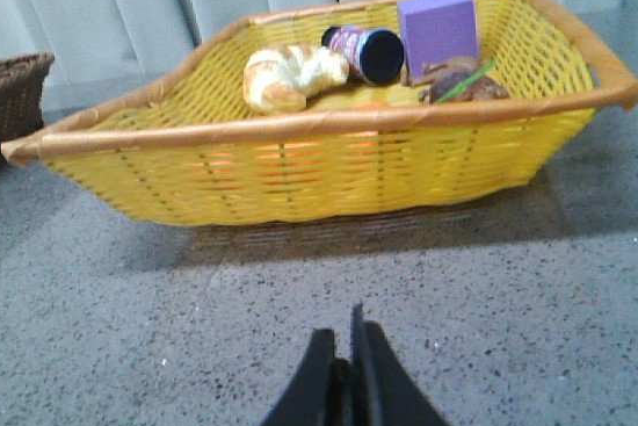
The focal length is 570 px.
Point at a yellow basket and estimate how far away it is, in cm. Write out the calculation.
Location: (174, 152)
Endpoints: (10, 160), (627, 68)
Size in pixels = sqrt((627 - 10)^2 + (160 - 68)^2) = 624 px
Real size ≈ 28.0 cm
Distance from the camera = focal length * real size / size in pixels = 570 * 28.0 / 624 = 25.6 cm
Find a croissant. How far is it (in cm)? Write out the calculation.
Location: (283, 76)
Endpoints: (244, 80), (347, 75)
Size in pixels = sqrt((347 - 244)^2 + (80 - 75)^2) = 103 px
Real size ≈ 9.1 cm
Distance from the camera = focal length * real size / size in pixels = 570 * 9.1 / 103 = 50.4 cm
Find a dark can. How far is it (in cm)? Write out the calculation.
Location: (376, 56)
Endpoints: (360, 78), (364, 28)
Size in pixels = sqrt((364 - 360)^2 + (78 - 28)^2) = 50 px
Real size ≈ 4.2 cm
Distance from the camera = focal length * real size / size in pixels = 570 * 4.2 / 50 = 47.9 cm
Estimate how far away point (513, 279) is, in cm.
25.6
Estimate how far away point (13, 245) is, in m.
0.375
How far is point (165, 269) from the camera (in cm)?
31.4
